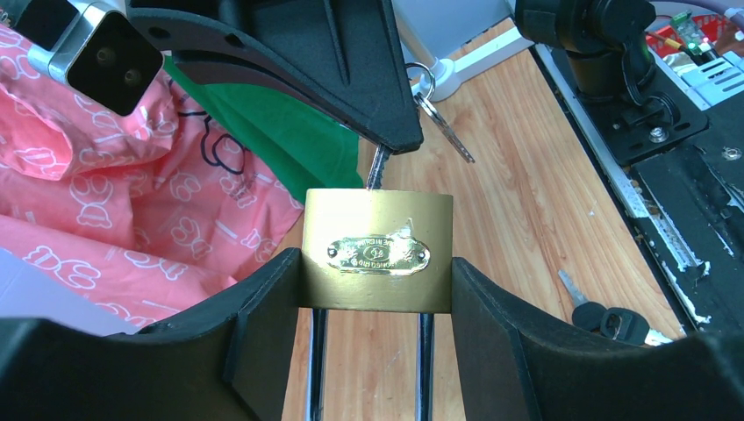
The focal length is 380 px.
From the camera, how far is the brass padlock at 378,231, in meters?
0.138 m.

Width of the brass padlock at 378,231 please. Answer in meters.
0.055 m.

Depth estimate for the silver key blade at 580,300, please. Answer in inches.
11.7 in.

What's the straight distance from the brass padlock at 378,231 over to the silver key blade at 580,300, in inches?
9.2 in.

